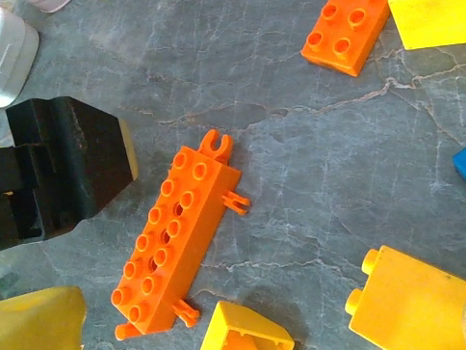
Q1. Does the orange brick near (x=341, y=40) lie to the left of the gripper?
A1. No.

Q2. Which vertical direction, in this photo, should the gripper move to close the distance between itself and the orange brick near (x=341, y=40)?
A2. Up.

